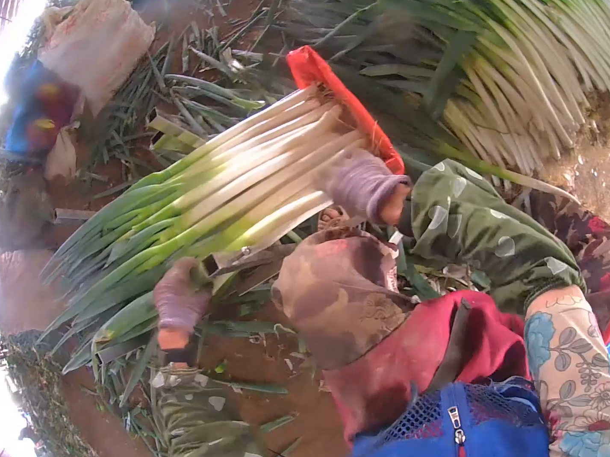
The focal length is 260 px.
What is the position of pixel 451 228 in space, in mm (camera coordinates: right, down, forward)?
(159, -1, 254)

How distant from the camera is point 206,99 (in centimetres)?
89.3

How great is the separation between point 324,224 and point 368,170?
0.34 metres

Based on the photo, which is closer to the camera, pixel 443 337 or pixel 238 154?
pixel 443 337

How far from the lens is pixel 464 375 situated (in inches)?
10.45

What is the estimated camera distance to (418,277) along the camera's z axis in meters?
0.64

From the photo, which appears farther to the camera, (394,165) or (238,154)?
(238,154)

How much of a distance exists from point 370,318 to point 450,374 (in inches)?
6.21

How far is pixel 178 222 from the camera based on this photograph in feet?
1.52

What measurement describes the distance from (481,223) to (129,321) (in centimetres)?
58.3

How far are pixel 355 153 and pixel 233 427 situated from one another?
1.422 feet

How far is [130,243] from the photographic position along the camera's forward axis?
46.1cm

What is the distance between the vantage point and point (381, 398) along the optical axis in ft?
0.92

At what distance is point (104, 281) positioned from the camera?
1.501ft

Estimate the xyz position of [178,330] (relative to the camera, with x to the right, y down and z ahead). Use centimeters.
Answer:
(-19.6, 15.5, 34.9)

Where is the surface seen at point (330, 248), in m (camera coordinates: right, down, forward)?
(0.029, 0.023, 0.302)

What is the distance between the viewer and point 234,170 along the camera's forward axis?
18.20 inches

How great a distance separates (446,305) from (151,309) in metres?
0.50

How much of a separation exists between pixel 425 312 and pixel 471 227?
0.448ft

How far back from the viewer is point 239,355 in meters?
0.78

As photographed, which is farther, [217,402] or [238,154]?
[238,154]
